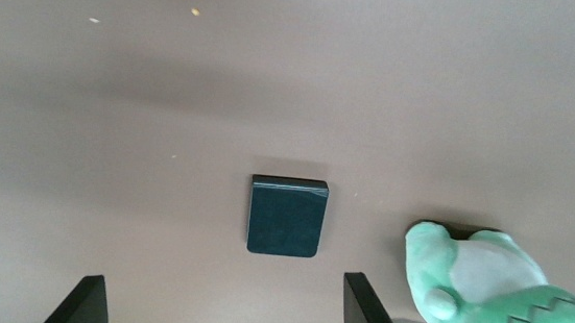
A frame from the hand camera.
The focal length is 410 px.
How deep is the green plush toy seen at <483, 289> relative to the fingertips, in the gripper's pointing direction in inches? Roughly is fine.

5

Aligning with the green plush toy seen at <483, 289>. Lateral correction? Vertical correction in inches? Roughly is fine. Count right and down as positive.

+7, +3

